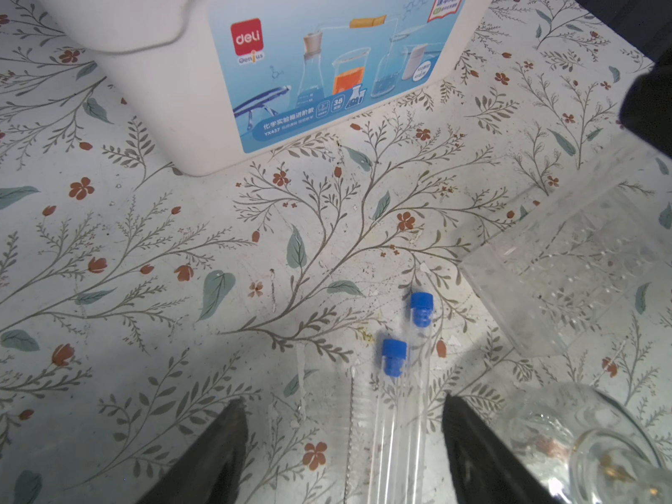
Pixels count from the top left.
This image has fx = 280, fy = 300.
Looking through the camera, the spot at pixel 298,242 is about 21.3 cm away.
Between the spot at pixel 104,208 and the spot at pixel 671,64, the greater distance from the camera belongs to the spot at pixel 104,208.
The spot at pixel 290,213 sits 22.0 cm from the camera.
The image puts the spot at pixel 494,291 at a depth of 20.4 cm.
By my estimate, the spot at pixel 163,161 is 22.6 cm from the camera.
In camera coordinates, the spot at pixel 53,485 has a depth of 15.3 cm.
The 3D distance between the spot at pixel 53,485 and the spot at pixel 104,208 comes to 15.4 cm.
